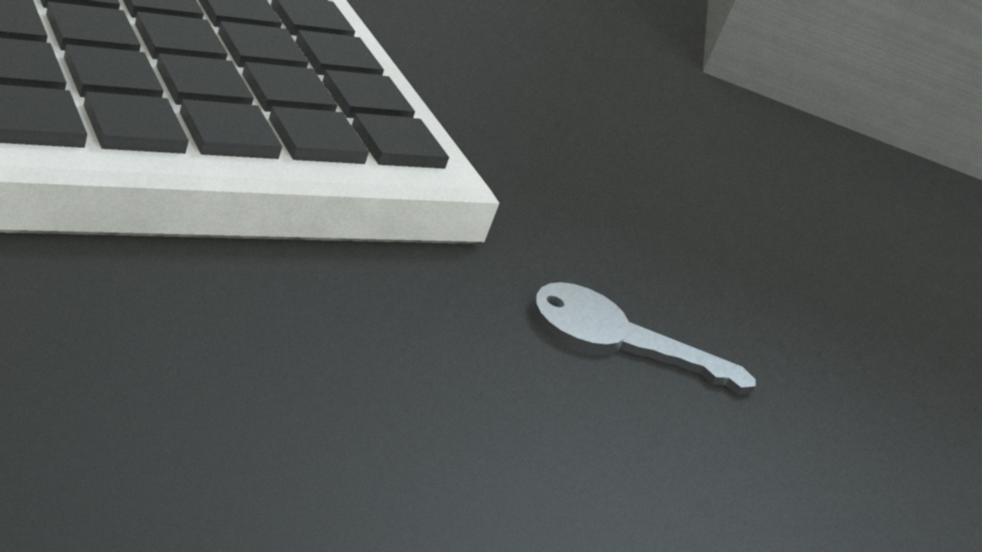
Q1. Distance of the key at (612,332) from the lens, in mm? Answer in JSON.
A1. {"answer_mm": 272}

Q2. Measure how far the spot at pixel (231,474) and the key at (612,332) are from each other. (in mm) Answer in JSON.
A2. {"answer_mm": 95}

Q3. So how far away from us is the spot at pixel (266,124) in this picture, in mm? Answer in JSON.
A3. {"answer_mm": 267}

